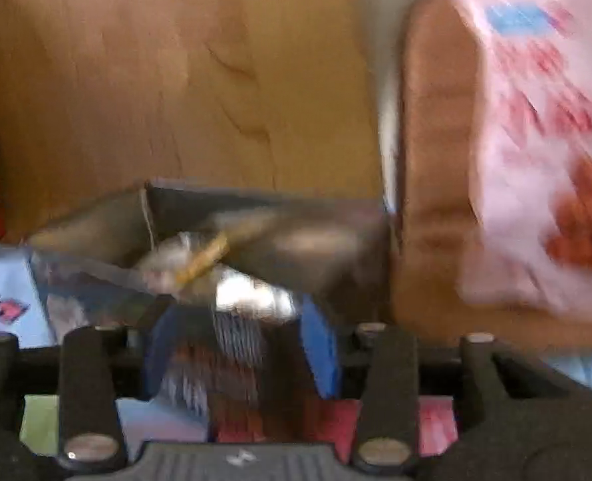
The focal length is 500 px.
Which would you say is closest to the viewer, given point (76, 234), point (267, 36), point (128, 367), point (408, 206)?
point (128, 367)

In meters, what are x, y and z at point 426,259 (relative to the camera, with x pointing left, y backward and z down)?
(-0.101, -0.375, 0.016)

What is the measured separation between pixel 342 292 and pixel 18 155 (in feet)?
1.351

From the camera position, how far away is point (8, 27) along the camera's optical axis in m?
0.404

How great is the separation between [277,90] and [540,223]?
0.724 ft

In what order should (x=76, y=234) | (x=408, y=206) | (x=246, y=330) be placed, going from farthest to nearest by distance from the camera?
(x=408, y=206) → (x=76, y=234) → (x=246, y=330)

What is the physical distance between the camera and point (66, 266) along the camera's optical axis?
0.252 m

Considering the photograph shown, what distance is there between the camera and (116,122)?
0.425 m

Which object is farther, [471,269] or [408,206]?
[408,206]

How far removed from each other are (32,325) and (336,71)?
11.80 inches

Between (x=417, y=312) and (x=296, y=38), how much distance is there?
0.214m

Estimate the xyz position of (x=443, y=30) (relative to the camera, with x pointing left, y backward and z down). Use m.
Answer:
(-0.108, -0.320, -0.145)

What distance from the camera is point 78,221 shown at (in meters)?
0.321

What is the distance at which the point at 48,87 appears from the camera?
0.424 meters

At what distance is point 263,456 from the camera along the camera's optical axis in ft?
0.190

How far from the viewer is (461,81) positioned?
1.076 ft

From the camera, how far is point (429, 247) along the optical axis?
1.276 ft

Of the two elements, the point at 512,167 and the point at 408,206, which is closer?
the point at 512,167

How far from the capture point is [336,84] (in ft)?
1.198

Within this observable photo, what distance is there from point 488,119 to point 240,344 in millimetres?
194

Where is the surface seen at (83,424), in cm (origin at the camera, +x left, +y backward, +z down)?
(3.0, -6.3, 2.7)

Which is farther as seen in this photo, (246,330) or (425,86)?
(425,86)

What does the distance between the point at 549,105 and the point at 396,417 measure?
0.787 feet
